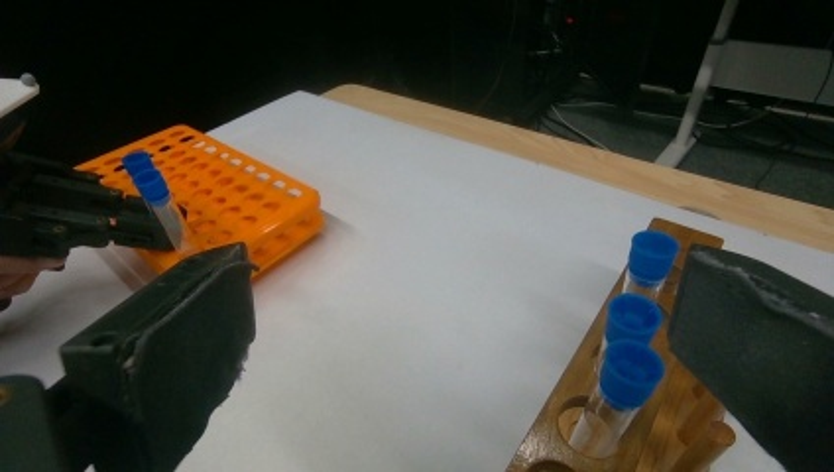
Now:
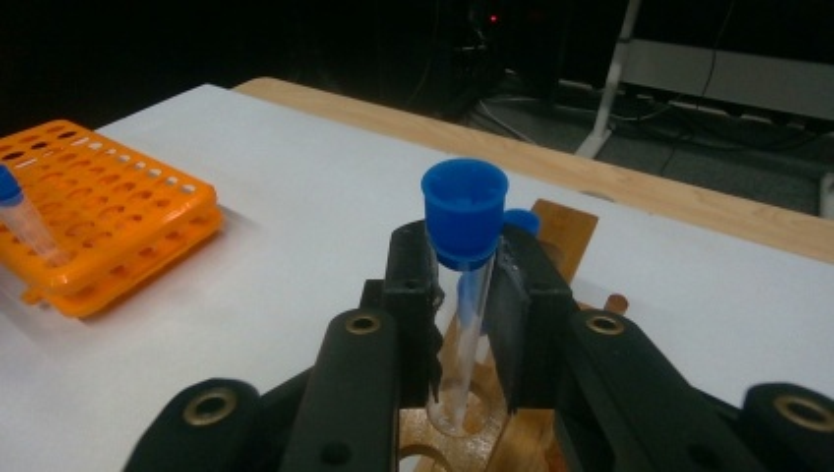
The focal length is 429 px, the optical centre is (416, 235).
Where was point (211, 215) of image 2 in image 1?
[313, 218]
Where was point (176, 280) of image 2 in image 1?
[282, 277]
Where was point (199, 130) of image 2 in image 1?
[295, 135]
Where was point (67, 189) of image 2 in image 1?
[191, 190]
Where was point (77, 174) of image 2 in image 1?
[198, 175]
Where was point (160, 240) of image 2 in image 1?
[270, 240]
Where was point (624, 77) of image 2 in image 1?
[715, 81]
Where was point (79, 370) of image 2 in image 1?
hidden
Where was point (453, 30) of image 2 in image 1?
[529, 34]
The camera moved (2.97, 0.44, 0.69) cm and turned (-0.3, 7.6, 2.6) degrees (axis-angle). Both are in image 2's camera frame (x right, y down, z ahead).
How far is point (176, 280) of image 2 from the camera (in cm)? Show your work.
Match in image 1: (282, 277)
Lens distortion: small
With the camera's turn undone = (282, 277) rotated by (0.3, -7.6, -2.6) degrees = (219, 285)
Parallax in x = 219 - 176 = 43 px
Pixels from centre = 219 - 416 = -197 px
Depth = (focal length * move right - pixels from centre * move ahead) / parallax = (429 * 2.97 - (-197) * 0.69) / 43 = (1274.13 - (-135.93)) / 43 = 1410.06 / 43 = 32.8 cm
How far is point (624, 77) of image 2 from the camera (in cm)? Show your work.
Match in image 1: (715, 81)
Lens distortion: small
With the camera's turn undone = (715, 81) rotated by (0.3, -7.6, -2.6) degrees = (631, 79)
Parallax in x = 631 - 624 = 7 px, too small to triangulate
Depth ~ 153.1 cm
